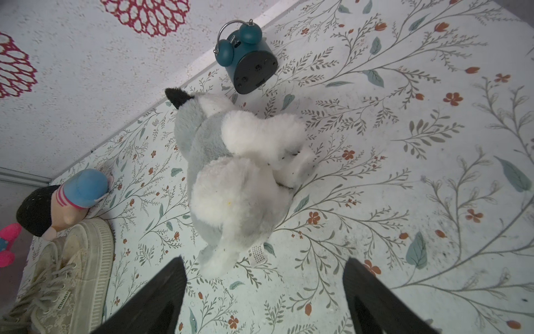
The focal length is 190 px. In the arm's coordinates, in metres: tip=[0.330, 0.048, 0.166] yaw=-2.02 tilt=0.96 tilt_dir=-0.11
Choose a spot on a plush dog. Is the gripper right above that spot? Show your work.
Plush dog: pixel (240, 179)
Spot straight below the gripper: (322, 261)
Error right in the picture ~ -0.038 m
Error up in the picture ~ 0.060 m
Picture right, in the arm's axes = (cos(yaw), sin(yaw)) = (cos(-2.02), sin(-2.02)) = (-0.434, -0.901)
Picture up, in the arm's axes = (-sin(yaw), cos(yaw)) = (0.901, -0.434)
Move = error right * picture right + error up * picture up = -0.038 * (-0.434, -0.901) + 0.060 * (0.901, -0.434) = (0.071, 0.008) m
New position = tip + move = (0.330, 0.048) + (0.071, 0.008) = (0.401, 0.056) m
Length of the move = sqrt(0.071**2 + 0.008**2) = 0.071 m
Lined up (within 0.02 m)? 0.071 >= 0.02, so no
